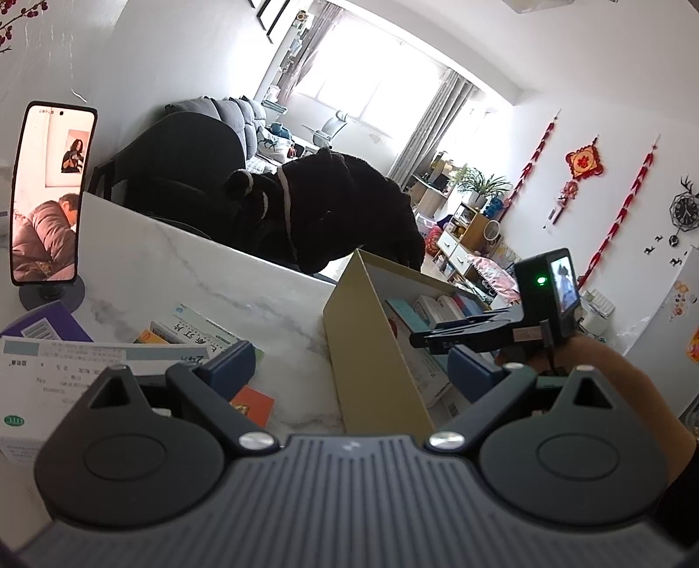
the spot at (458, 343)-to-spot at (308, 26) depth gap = 3.17m
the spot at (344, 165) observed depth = 1.05m
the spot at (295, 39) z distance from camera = 3.25m
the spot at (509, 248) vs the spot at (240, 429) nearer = The spot at (240, 429)
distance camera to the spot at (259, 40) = 2.05m
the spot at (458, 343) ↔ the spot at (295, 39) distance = 4.23m
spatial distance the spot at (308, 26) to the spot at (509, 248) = 3.80m
